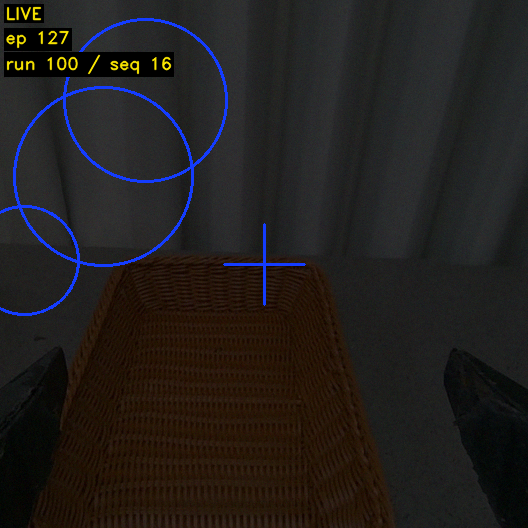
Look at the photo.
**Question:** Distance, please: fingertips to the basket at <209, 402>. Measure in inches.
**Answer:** Estimated at 13.8 inches.

